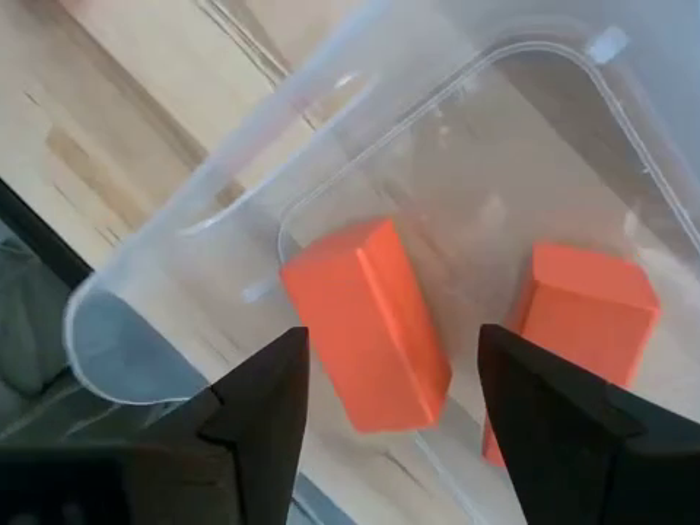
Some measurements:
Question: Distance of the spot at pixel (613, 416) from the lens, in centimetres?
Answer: 6.4 cm

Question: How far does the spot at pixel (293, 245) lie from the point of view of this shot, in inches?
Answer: 7.0 in

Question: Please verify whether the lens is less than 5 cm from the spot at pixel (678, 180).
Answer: no

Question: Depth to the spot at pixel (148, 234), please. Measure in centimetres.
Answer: 20.2 cm

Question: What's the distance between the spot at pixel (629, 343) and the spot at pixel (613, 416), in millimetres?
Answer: 59 mm

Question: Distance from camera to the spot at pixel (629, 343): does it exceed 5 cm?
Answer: yes

